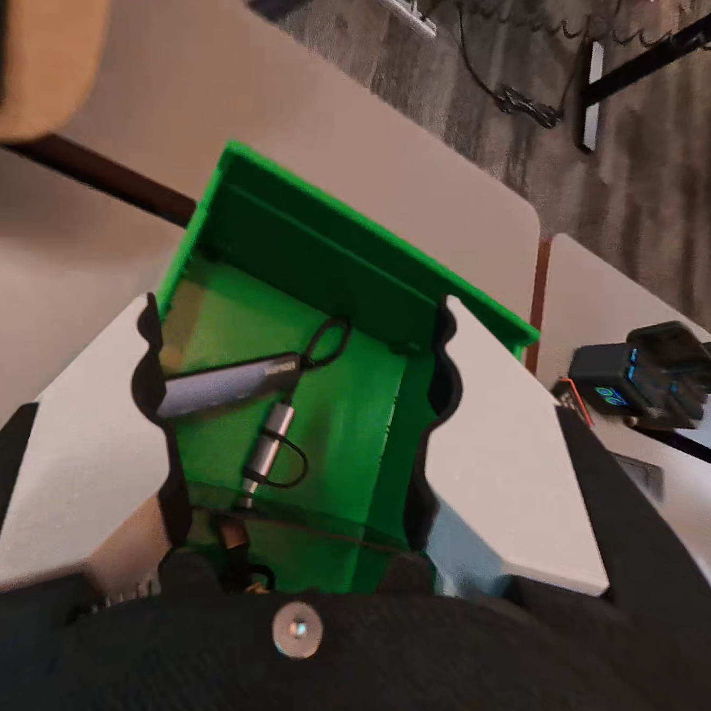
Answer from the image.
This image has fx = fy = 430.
Q: I'd like to know how much farther point <670, 101> is than point <260, 582> from where the camera is. Use cm. Round it.
A: 220
Q: Checking: how far is point <488, 274> from my camera right now, in cm? Round it.
A: 42
Q: How far do you reckon point <135, 284> is from point <317, 240>, in cm? Round it.
A: 11
Q: Point <458, 570> vs point <135, 284>, which is nearer the lens?
A: point <458, 570>
Q: Report the point-to-point distance between point <488, 274> and point <458, 570>. Use cm. Round it.
A: 37
Q: How far back from the lens is point <76, 271>, in cm? Round it.
A: 22
Q: I'd like the distance from the camera to point <317, 240>. Use cm. Round it.
A: 22
